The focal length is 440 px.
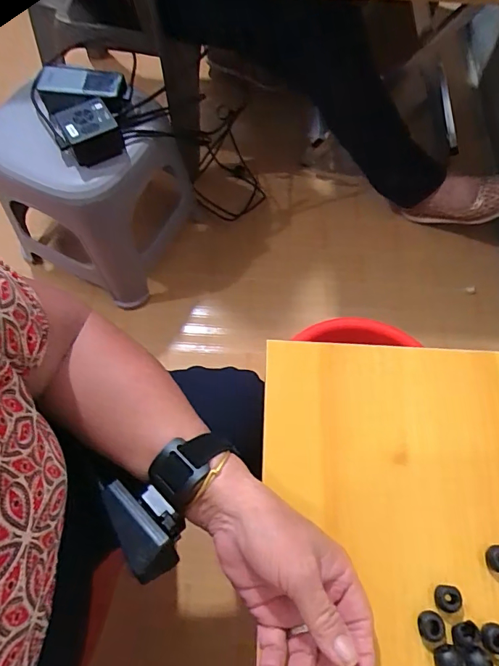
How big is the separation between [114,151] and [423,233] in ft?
2.217

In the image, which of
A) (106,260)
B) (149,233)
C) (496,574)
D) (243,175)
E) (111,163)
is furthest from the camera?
(243,175)

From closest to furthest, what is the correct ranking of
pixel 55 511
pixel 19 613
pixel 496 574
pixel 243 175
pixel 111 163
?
pixel 19 613 → pixel 55 511 → pixel 496 574 → pixel 111 163 → pixel 243 175

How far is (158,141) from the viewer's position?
68.1 centimetres

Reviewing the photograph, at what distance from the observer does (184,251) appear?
2.981ft

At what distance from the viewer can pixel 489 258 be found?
0.966 meters

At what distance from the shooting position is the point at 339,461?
0.343m

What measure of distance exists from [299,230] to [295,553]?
80.1cm

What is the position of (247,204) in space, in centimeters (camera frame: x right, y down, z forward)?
(-0.4, -29.4, 101.8)

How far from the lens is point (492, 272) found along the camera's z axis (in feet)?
3.114

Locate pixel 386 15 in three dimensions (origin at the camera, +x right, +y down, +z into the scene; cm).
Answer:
(22.7, -52.3, 73.2)

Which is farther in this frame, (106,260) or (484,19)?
(484,19)

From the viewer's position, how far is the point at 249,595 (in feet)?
0.937

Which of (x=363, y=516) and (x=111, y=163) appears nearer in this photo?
(x=363, y=516)

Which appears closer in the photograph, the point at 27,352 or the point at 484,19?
the point at 27,352

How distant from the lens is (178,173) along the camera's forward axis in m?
0.869

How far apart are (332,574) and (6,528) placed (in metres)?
0.189

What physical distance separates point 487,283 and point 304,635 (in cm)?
86.2

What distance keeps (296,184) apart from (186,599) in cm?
85.4

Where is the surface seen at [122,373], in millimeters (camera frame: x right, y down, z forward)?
(-93, 30, 326)

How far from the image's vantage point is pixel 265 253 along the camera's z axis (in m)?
0.957

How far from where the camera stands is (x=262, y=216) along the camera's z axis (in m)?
0.975

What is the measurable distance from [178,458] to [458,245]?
0.893 meters
